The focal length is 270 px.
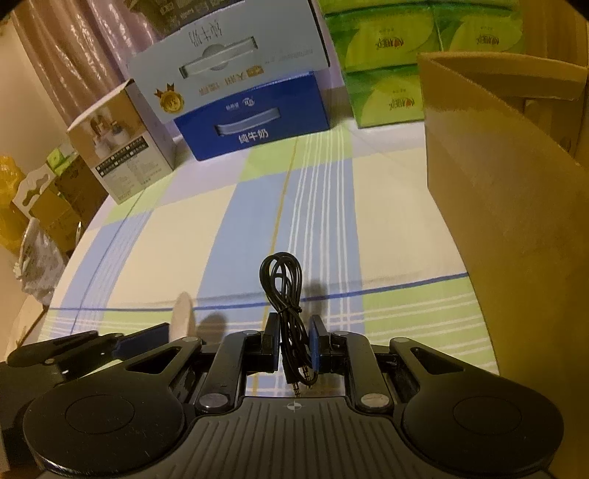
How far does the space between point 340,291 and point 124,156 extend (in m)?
0.418

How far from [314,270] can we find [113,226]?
373 mm

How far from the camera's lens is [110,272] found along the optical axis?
316mm

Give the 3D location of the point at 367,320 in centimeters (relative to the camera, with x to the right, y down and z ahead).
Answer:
(5.1, 4.4, 17.9)

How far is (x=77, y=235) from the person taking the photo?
2.872 feet

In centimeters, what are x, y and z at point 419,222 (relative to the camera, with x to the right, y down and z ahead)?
(10.6, -2.7, 21.4)

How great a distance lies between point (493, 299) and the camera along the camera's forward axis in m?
0.128

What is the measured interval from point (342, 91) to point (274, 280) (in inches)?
17.07

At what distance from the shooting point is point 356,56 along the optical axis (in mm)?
259

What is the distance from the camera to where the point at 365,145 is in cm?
30.9

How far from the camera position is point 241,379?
0.069m

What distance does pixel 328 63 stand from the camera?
0.286 m

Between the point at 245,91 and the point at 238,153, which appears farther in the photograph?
the point at 238,153

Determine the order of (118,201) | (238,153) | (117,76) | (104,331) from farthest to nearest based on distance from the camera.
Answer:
(117,76)
(118,201)
(238,153)
(104,331)

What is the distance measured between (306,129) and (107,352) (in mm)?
354

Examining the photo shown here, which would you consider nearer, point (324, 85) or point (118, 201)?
point (324, 85)

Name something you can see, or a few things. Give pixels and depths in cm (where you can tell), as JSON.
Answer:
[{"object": "box", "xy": [515, 221], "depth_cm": 8.9}, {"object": "cable", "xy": [285, 291]}]

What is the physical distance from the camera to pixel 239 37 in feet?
0.854
